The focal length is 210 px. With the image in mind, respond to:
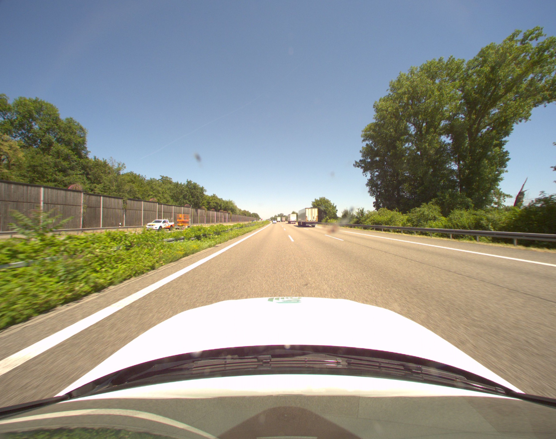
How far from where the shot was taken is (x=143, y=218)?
1521 inches

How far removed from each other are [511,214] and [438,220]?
23.9 feet

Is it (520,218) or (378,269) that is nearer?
(378,269)

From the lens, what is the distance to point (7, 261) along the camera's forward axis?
13.5 ft

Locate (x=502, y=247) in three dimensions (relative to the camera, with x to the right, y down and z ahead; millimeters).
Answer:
(10932, 1418, 10307)

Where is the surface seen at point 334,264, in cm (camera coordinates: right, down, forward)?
(176, 152, 693)

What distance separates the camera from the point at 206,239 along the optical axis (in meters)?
14.0

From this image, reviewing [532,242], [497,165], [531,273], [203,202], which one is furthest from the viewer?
[203,202]

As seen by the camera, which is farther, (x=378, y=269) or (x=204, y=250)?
(x=204, y=250)

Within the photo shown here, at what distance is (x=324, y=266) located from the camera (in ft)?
22.0

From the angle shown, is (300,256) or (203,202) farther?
(203,202)

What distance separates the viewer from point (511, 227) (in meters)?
13.7

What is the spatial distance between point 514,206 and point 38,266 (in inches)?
868

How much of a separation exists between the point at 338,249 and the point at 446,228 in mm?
10253

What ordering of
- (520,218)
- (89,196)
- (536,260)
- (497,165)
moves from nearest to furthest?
(536,260) → (520,218) → (89,196) → (497,165)

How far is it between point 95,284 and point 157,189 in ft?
177

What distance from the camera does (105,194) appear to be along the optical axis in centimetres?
3707

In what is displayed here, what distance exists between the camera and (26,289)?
3.68 m

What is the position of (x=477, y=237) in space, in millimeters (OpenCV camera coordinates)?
(14374, 1425, 15296)

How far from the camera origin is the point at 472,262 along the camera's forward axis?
689 centimetres

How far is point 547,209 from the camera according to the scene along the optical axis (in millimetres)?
12305

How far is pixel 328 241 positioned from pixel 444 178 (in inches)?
1864

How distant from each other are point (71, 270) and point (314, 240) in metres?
12.6
